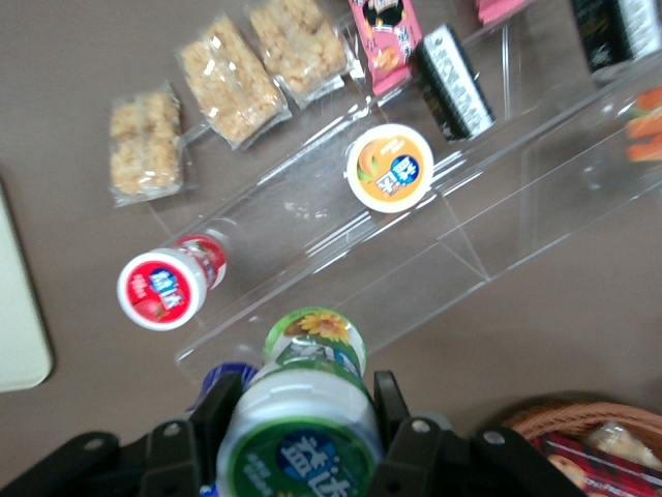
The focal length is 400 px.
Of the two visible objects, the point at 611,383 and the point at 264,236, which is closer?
the point at 264,236

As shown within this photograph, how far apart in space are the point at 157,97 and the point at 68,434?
419mm

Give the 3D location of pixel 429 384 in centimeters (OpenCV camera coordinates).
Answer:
(11.1, 15.9, 46.7)

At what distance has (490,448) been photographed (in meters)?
0.095

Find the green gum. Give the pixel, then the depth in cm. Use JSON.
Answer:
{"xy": [307, 415], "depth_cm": 11.6}

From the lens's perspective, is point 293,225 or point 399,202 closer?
point 399,202

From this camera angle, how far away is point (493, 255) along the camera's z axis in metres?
0.434

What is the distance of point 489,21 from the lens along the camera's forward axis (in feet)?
1.119

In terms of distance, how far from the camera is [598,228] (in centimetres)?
42.9

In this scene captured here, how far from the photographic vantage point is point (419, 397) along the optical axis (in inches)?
18.52

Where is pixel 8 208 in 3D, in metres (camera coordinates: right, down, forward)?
(-0.359, -0.045, 0.434)

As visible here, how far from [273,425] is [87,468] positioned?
46 millimetres

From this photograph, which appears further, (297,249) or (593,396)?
(593,396)

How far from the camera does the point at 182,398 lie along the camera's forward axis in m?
0.474

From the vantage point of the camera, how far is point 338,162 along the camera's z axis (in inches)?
16.39

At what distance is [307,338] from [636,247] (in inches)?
17.13

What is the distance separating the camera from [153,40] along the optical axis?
39.8 cm

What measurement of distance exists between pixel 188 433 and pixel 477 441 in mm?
74
